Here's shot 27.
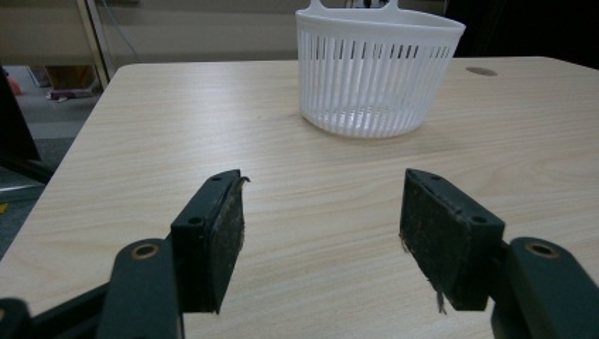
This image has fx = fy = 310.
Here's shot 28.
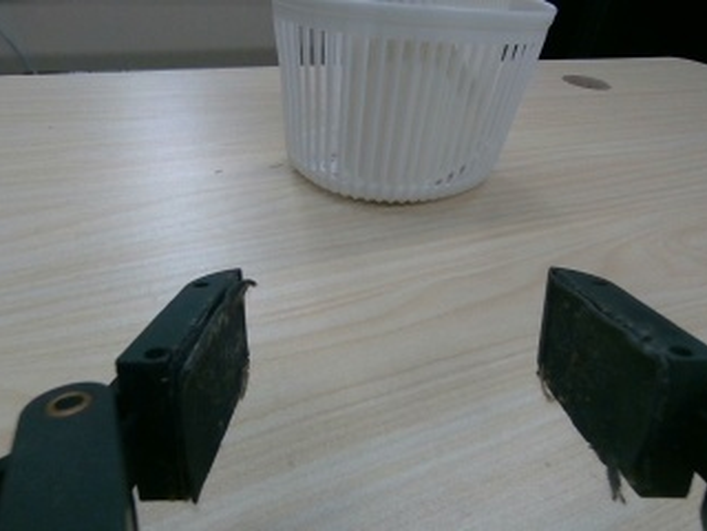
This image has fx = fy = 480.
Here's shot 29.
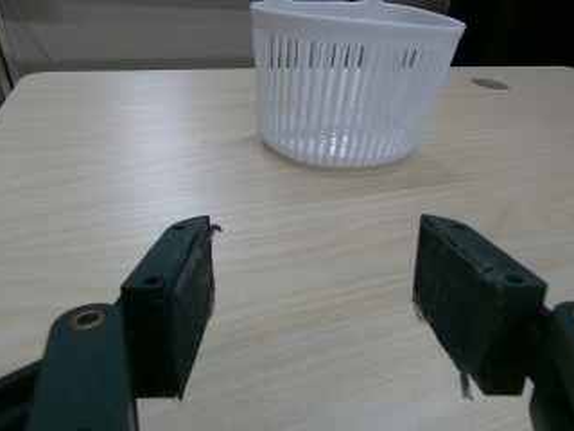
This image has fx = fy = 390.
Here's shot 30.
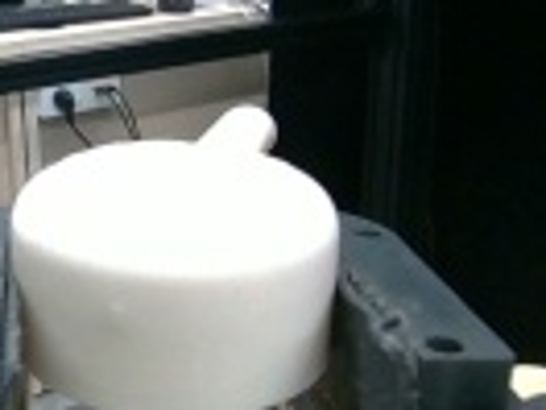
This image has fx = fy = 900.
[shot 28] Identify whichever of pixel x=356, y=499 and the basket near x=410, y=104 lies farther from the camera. the basket near x=410, y=104
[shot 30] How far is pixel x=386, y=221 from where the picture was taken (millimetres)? 1569 mm
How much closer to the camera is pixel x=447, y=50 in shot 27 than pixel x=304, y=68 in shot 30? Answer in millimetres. 1242 mm
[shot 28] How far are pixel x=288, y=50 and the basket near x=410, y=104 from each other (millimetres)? 67 mm
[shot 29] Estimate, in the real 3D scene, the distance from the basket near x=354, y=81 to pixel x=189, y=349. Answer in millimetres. 199 mm
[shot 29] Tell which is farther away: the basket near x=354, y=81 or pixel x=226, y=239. the basket near x=354, y=81
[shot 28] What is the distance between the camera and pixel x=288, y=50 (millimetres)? 232 mm
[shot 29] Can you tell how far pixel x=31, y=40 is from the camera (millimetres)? 1298 mm
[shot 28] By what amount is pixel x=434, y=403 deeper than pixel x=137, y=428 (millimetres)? 90 mm
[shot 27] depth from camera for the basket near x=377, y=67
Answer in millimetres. 235 mm
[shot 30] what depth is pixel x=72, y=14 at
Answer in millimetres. 1759 mm
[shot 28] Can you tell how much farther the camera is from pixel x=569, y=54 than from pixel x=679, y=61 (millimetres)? 724 mm
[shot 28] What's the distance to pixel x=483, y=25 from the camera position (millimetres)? 204 mm
